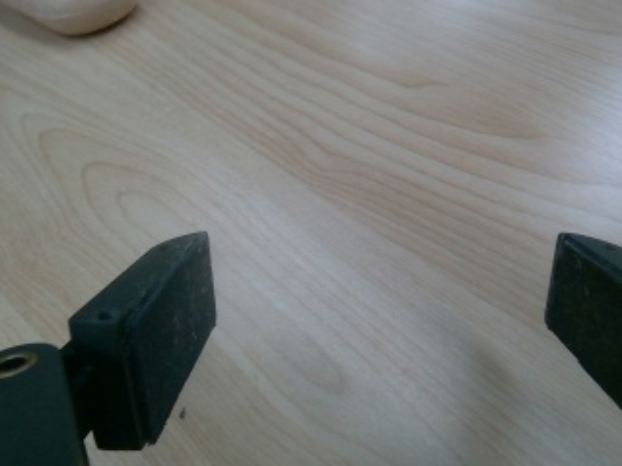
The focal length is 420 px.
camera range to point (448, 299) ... 0.126 m.
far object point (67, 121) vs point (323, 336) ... Point (67, 121).
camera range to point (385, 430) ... 0.107 m.
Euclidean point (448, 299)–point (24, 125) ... 0.179 m.
